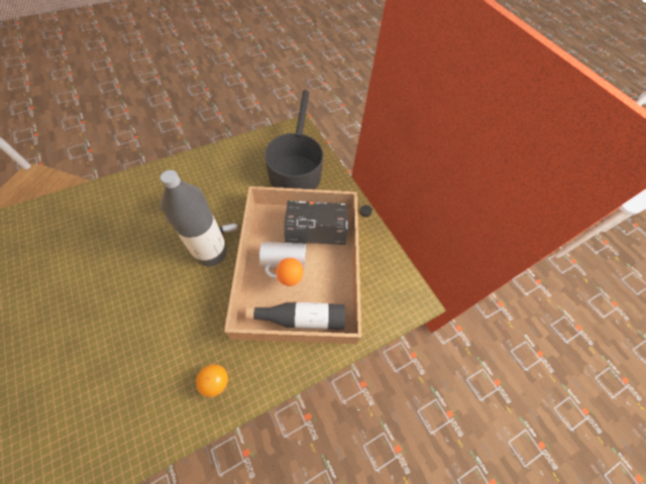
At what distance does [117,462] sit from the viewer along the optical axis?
64.6cm

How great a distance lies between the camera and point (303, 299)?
2.706ft

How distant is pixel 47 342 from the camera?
747 millimetres

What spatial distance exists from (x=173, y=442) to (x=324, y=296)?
1.460 ft

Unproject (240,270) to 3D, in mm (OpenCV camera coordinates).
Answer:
(-206, 72, 811)

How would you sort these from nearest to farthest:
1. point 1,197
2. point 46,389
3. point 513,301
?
1. point 46,389
2. point 1,197
3. point 513,301

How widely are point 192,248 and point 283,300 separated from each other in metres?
0.254

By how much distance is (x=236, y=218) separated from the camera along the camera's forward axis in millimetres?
935

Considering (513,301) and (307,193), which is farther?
(513,301)

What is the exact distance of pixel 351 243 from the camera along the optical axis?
91.1 cm

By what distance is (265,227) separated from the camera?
0.922 metres

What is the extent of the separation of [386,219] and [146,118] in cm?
172.7

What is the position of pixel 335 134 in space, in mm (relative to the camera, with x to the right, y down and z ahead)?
(83, -711, 2145)

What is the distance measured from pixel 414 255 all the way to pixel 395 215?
7.60 inches

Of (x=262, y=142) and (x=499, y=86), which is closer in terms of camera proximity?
(x=499, y=86)

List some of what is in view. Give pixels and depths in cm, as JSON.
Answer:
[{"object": "bottle", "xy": [302, 315], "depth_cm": 74.6}, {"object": "pot", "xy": [295, 156], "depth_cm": 105.5}, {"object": "box", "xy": [316, 223], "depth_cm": 83.5}]

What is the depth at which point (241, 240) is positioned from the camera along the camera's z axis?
817 millimetres

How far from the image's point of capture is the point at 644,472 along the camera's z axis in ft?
4.307
